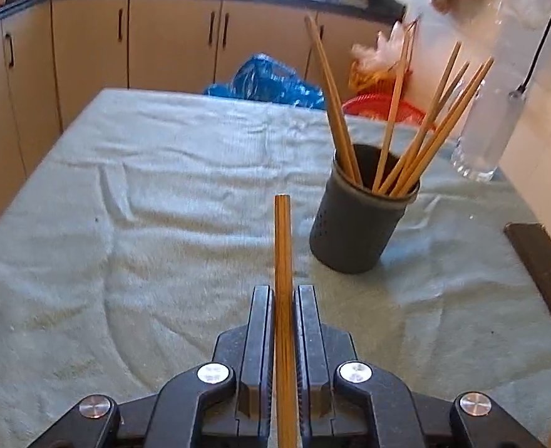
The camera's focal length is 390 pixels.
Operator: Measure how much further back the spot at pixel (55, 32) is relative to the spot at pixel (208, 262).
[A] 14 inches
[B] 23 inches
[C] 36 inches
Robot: [C]
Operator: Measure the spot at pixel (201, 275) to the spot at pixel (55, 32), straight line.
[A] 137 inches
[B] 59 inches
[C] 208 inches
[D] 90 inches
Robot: [B]
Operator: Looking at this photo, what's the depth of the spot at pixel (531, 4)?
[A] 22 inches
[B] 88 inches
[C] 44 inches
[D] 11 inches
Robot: [A]
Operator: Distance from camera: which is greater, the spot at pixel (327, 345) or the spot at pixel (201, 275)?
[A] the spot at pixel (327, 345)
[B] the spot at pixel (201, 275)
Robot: [B]
